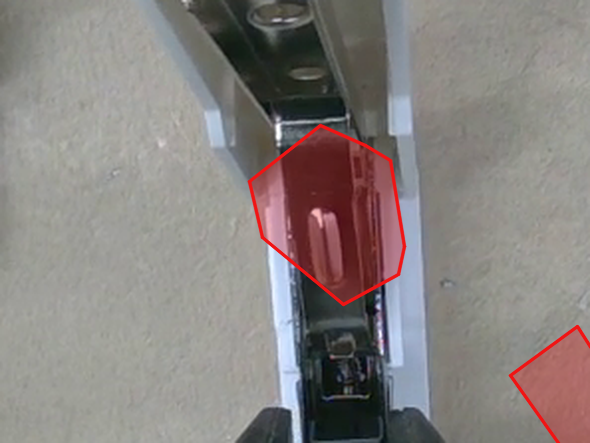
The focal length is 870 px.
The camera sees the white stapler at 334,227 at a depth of 13.5 cm.
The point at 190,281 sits 18.1 cm from the camera.
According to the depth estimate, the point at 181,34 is 10.3 cm from the camera.
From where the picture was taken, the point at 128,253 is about 18.2 cm away.
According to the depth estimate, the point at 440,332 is 17.4 cm from the camera.
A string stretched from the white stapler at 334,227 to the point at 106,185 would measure 6.5 cm.
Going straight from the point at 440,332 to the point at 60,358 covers 8.1 cm.
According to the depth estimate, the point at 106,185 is 18.2 cm from the camera.
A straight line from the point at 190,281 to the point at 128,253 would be 1.4 cm long.
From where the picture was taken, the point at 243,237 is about 17.8 cm away.
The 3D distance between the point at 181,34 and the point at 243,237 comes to 7.9 cm.
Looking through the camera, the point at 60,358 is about 18.6 cm away.
